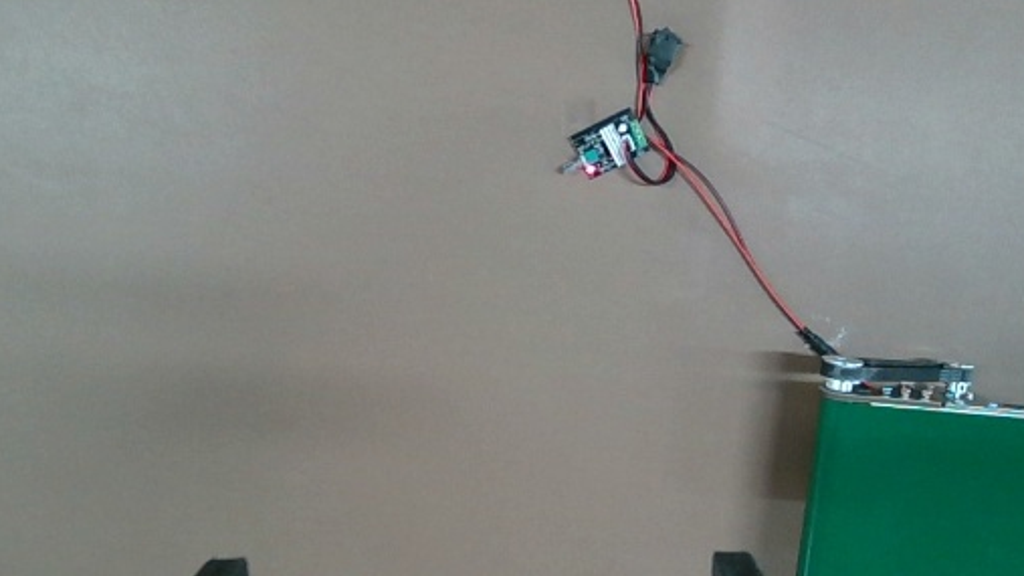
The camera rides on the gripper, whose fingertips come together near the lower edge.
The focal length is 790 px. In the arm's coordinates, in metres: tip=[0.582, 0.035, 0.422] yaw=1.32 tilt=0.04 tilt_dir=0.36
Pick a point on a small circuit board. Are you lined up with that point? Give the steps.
Small circuit board: at (612, 142)
Spot straight below the gripper: (509, 292)
Error right in the image ≈ 0.078 m
Error up in the image ≈ 0.110 m
Image right, in the arm's axes = (cos(yaw), sin(yaw)) = (cos(1.32), sin(1.32)) = (0.248, 0.969)
Image up, in the arm's axes = (-sin(yaw), cos(yaw)) = (-0.969, 0.248)
Move = error right * image right + error up * image up = 0.078 * (0.248, 0.969) + 0.110 * (-0.969, 0.248) = (-0.087, 0.103) m
New position = tip + move = (0.582, 0.035) + (-0.087, 0.103) = (0.495, 0.138) m
Length of the move = sqrt((-0.087)^2 + 0.103^2) = 0.135 m
Lined up (within 0.02 m)? 0.135 >= 0.02, so no
